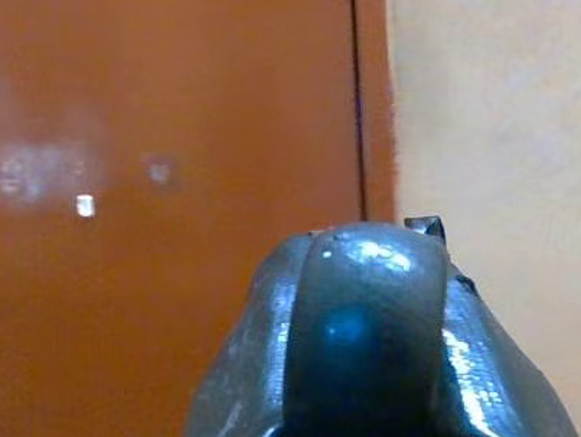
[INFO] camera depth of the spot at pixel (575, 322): 57.7 centimeters
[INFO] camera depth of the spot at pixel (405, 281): 6.1 centimeters
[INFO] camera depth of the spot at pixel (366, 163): 63.1 centimeters
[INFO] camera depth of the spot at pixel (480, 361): 6.3 centimeters
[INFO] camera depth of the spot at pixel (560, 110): 55.8 centimeters
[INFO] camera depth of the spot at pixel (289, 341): 6.3 centimeters
